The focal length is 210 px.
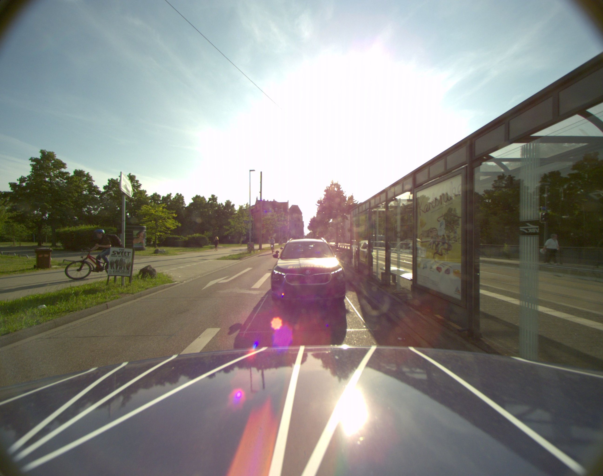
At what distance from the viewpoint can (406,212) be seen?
7813 millimetres

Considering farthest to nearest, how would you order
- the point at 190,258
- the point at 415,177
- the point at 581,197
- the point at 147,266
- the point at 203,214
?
the point at 203,214 → the point at 581,197 → the point at 190,258 → the point at 147,266 → the point at 415,177

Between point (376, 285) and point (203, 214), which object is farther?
point (203, 214)

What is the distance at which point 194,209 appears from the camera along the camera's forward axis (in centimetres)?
5201

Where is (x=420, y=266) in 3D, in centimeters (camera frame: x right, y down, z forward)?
(208, 45, 375)

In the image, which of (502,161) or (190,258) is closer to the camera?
(502,161)

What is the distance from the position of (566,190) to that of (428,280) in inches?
1063

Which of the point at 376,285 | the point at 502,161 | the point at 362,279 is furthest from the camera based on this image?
the point at 362,279

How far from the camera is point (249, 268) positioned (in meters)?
12.2

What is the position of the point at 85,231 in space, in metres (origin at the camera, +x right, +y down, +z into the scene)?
(-22.66, -0.93, 22.07)

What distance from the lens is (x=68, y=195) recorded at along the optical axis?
1195 inches

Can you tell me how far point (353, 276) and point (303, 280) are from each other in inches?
173

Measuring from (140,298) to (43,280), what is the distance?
5.16 metres

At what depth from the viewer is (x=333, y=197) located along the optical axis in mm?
16537

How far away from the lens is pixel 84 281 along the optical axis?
295 inches

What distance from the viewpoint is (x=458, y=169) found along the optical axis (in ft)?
9.22

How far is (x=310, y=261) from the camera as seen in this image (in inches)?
260

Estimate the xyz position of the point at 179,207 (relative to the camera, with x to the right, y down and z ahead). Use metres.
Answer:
(-28.00, -7.49, 47.94)

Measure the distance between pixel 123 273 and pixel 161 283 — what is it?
4.77 feet

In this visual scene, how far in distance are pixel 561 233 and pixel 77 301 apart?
3514cm

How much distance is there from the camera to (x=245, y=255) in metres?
19.2

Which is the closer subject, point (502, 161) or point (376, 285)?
point (502, 161)

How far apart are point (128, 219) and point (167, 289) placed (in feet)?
136
